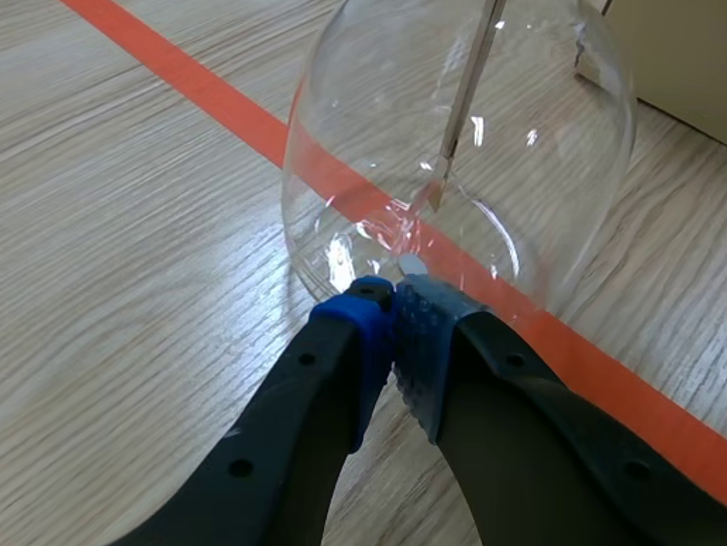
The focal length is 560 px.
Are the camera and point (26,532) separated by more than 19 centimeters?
no
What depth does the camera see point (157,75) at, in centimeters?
Its depth is about 24.7 centimeters.
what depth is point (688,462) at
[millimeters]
Maybe 163 millimeters.
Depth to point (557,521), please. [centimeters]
The depth is 7.4 centimeters.
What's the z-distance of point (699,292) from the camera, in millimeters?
203 millimeters, roughly.
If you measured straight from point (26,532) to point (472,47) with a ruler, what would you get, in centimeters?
That's roughly 15.7 centimeters.
